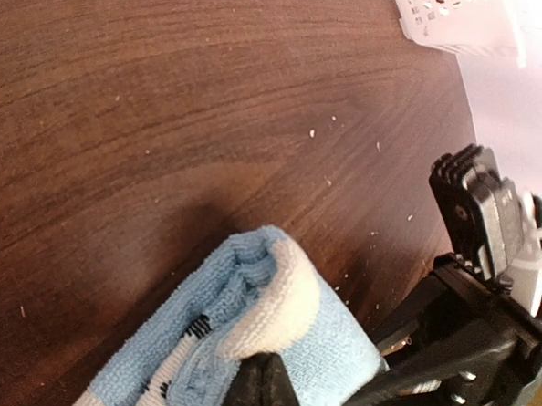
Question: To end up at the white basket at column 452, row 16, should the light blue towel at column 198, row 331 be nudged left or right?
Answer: Right

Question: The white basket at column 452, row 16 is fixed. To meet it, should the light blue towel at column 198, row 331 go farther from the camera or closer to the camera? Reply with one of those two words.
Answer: Farther

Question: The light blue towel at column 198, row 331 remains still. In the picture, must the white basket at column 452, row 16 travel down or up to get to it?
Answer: Down

